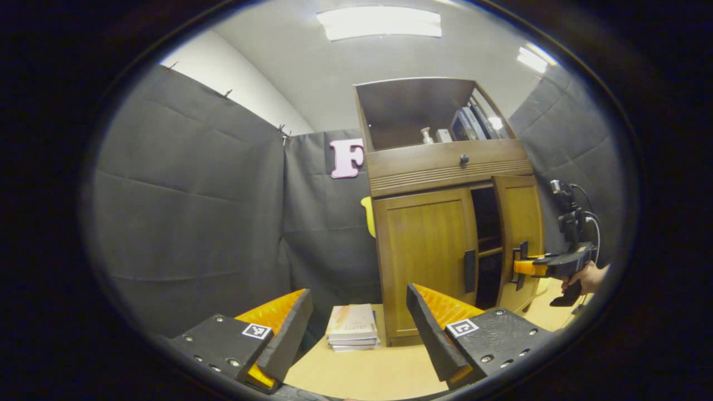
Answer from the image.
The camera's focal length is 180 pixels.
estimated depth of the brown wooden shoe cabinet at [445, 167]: 47.5cm
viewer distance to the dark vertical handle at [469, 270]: 41.2cm
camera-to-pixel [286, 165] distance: 121.5cm
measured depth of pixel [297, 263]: 101.9cm
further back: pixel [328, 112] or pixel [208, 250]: pixel [328, 112]
